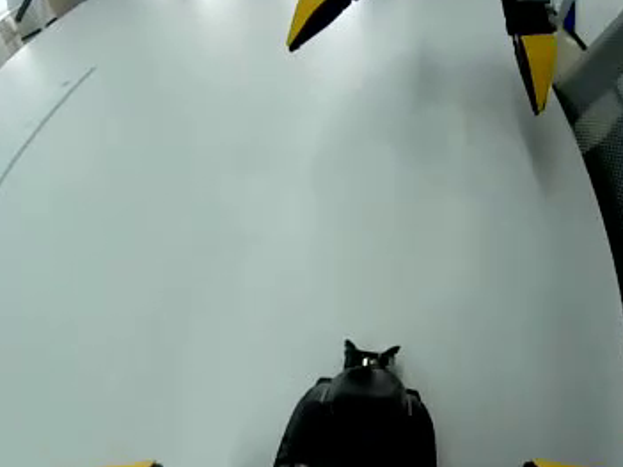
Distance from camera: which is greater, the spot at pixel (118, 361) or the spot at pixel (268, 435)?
Between the spot at pixel (118, 361) and the spot at pixel (268, 435), the one lying at greater depth is the spot at pixel (118, 361).
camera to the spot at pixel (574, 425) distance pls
From the lens, the spot at pixel (574, 425) is about 141 mm away.
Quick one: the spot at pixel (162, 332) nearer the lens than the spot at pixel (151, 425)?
Nope.
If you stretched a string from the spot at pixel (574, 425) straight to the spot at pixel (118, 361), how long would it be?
The 3D distance between the spot at pixel (574, 425) and the spot at pixel (118, 361) comes to 257 mm.
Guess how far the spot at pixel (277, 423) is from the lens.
The distance from the camera to the spot at pixel (277, 423) comes out to 163 mm.
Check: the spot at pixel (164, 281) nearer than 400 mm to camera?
Yep.
